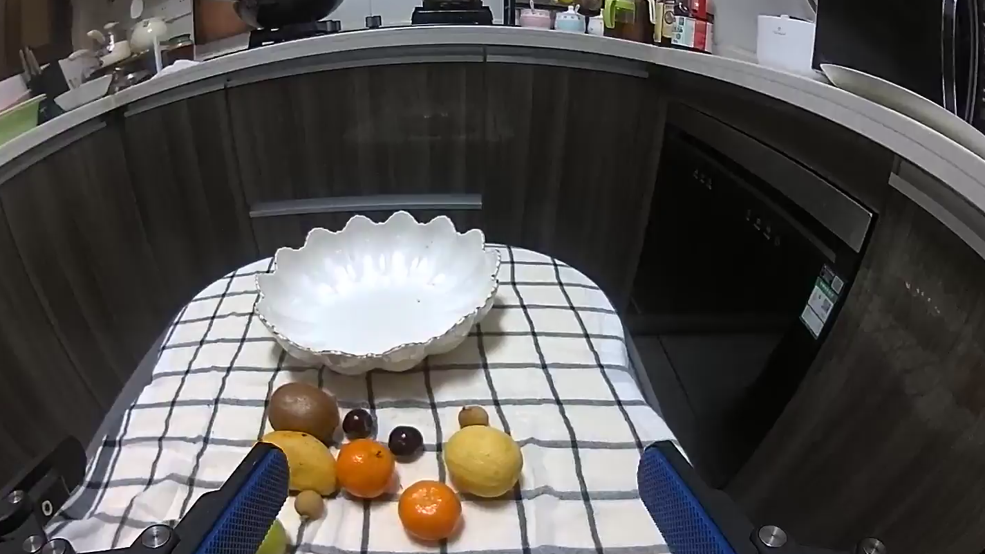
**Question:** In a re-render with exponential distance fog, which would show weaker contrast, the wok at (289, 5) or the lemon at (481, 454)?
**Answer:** the wok

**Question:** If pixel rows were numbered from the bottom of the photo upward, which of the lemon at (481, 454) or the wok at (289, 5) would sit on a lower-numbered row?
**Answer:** the lemon

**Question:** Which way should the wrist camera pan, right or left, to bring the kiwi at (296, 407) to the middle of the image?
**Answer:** left

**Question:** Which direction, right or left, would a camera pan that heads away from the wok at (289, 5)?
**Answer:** right

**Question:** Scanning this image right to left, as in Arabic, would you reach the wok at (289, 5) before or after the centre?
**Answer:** after

